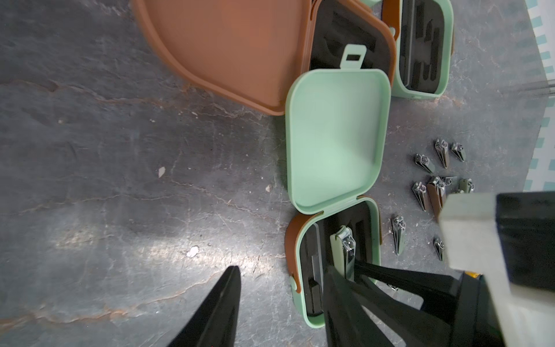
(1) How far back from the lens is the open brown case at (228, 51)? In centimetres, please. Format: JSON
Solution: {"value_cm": 11.4}
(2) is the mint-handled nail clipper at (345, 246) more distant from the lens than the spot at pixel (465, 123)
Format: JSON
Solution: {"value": false}
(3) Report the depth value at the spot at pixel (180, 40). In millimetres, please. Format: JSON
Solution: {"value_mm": 98}
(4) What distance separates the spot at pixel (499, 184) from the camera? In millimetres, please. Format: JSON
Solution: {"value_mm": 419}
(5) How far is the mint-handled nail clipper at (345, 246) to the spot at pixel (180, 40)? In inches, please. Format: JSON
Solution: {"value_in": 7.2}
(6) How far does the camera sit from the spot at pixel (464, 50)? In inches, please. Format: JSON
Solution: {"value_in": 11.5}
